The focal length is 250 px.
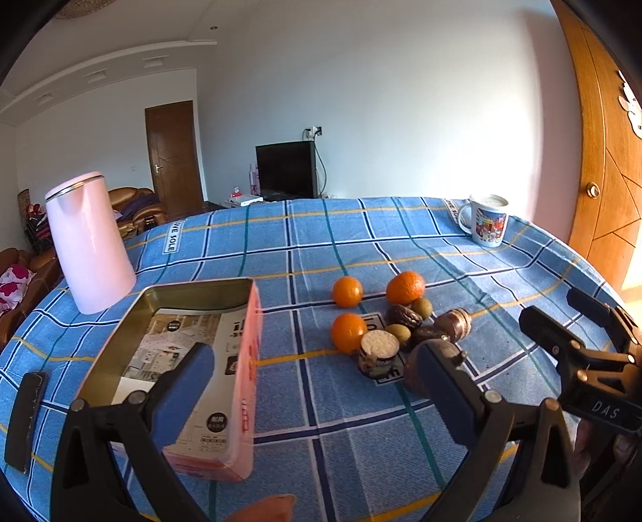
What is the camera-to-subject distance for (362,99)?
1.226 metres

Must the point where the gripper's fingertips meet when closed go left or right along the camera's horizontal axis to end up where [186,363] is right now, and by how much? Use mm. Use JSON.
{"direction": "left", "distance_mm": 51}

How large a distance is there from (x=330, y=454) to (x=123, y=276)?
1.321ft

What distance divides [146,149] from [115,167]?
0.605 metres

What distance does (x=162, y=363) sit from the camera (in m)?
0.207

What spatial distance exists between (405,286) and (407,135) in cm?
126.4

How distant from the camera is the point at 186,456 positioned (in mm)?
96

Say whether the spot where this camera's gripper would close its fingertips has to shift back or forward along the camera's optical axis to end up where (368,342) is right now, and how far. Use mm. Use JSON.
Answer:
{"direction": "forward", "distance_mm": 67}

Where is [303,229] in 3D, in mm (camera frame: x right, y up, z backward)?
(-19, 83, -448)

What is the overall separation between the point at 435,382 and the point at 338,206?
0.437m

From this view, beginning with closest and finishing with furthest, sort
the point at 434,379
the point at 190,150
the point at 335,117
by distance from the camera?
the point at 434,379
the point at 335,117
the point at 190,150

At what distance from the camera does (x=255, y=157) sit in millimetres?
2376

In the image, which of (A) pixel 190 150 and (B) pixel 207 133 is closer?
(B) pixel 207 133

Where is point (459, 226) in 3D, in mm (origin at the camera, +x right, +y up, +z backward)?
(331, 110, -481)

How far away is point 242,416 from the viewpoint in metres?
0.137

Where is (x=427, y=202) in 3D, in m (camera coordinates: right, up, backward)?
(0.258, 0.164, -0.501)

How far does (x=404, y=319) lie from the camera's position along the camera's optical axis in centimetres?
22.3

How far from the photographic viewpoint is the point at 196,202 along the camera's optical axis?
156.81 inches

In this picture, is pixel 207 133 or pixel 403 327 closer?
pixel 403 327

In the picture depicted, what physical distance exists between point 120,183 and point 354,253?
4.204 metres

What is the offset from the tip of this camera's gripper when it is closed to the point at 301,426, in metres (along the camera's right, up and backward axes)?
(-0.009, -0.078, -0.027)

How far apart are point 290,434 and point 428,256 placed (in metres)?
0.344

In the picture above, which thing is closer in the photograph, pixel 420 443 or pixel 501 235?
pixel 420 443

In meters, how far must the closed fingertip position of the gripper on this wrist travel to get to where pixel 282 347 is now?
0.113

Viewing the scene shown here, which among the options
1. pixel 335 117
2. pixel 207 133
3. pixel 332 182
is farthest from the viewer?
pixel 207 133

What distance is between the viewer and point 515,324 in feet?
0.721

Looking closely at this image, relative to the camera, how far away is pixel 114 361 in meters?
0.174
